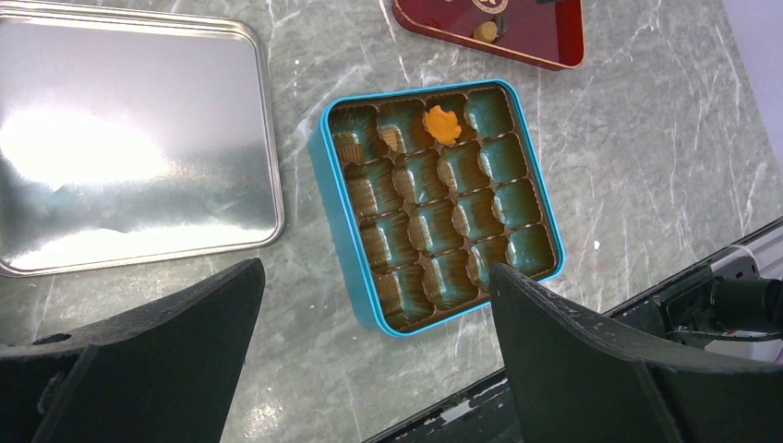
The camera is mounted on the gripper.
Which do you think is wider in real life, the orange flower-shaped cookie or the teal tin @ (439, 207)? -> teal tin
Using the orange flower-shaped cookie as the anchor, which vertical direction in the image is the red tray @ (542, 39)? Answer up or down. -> up
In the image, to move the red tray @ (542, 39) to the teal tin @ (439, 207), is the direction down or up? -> down
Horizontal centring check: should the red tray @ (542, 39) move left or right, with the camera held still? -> left
